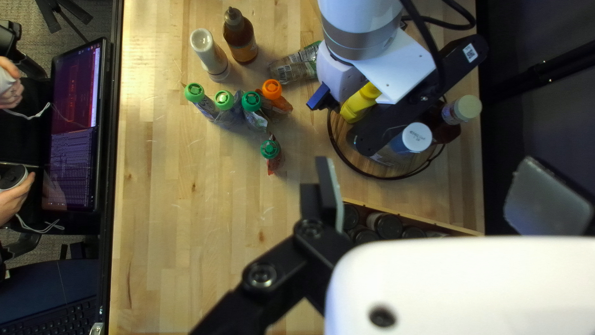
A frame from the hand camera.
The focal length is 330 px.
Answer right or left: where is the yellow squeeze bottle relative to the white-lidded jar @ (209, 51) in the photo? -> Right
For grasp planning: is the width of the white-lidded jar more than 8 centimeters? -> No
